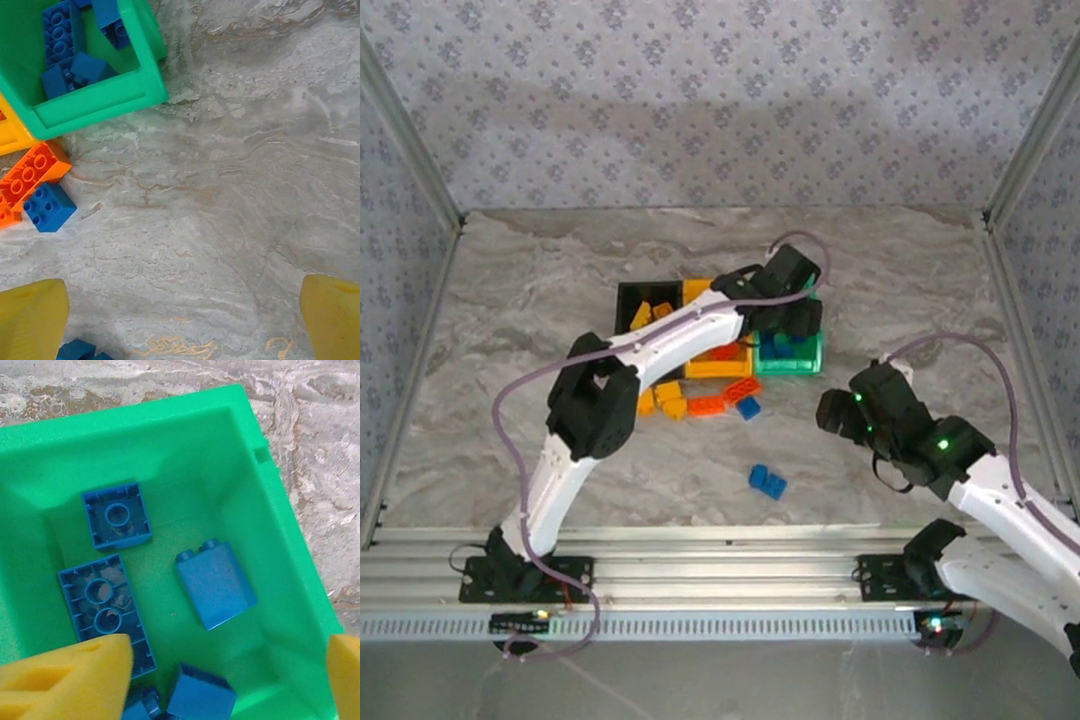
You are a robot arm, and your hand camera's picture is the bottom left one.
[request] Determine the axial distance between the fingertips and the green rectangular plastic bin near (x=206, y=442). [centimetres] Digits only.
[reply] 8.5
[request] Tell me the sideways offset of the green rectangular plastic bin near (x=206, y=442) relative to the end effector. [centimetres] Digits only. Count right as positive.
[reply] -1.1
